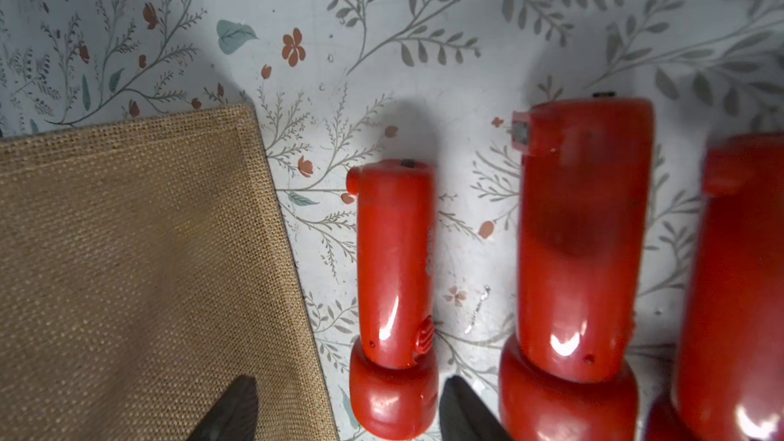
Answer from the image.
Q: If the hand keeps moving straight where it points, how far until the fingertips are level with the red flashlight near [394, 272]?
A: Roughly 2.2in.
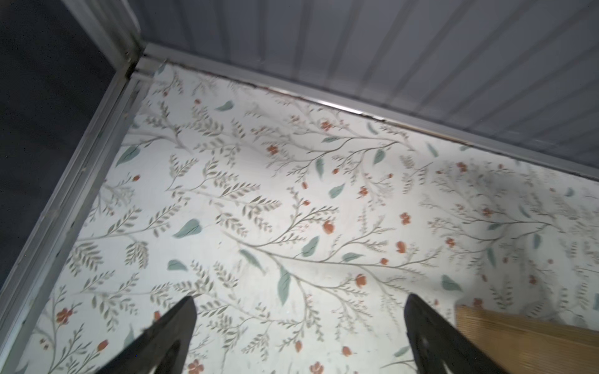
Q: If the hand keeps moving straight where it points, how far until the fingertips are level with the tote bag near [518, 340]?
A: Roughly 2.5in.
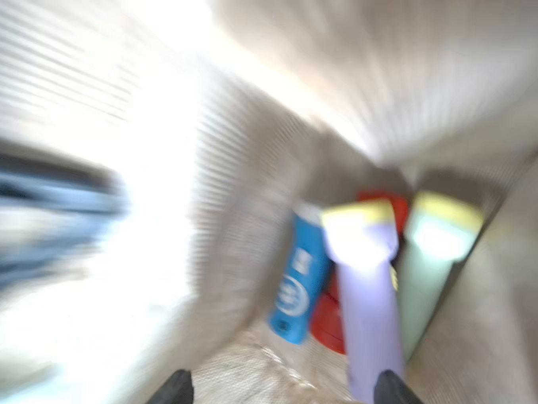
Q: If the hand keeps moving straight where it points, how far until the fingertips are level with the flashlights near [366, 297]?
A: Roughly 2.8in.
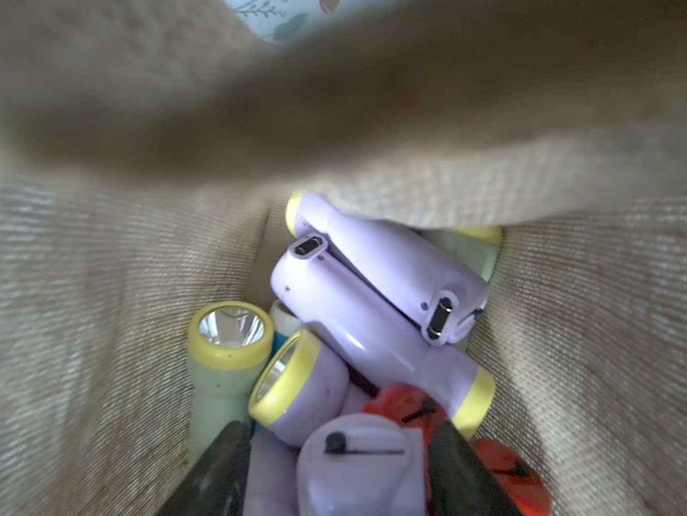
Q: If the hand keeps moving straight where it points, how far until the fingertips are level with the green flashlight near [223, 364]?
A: Roughly 2.7in.
